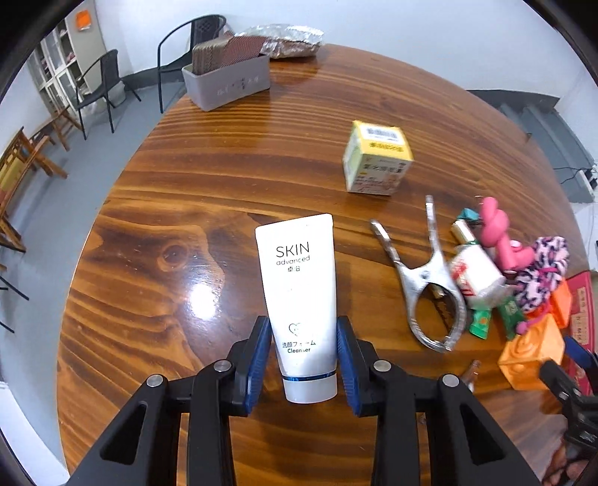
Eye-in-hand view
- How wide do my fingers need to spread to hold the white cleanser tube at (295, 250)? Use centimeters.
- 3.2 centimeters
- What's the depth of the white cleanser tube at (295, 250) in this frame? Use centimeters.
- 10.0 centimeters
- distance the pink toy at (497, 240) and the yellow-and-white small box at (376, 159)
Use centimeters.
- 12.5 centimeters
